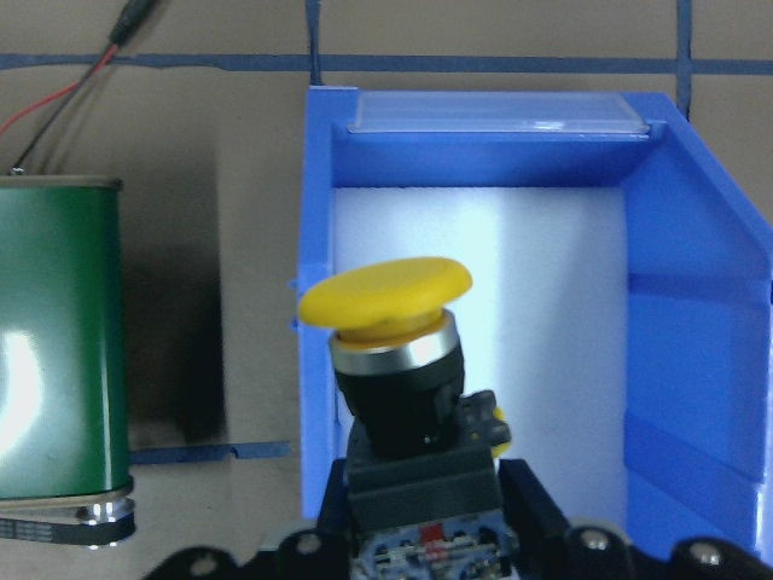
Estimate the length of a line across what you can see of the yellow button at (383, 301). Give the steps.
Physical size ~ 4.5 cm
Endpoints: (303, 321), (471, 281)
Size in pixels = sqrt((471 - 303)**2 + (321 - 281)**2) = 173 px
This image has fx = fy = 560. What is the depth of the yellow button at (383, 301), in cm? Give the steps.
Depth = focal length * physical size / size in pixels = 560 * 4.5 / 173 = 14.6 cm
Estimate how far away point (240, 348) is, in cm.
34.3
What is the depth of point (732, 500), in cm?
26.6
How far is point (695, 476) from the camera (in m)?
0.29
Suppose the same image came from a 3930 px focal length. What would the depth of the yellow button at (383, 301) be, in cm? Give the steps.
Depth = focal length * physical size / size in pixels = 3930 * 4.5 / 173 = 102.2 cm
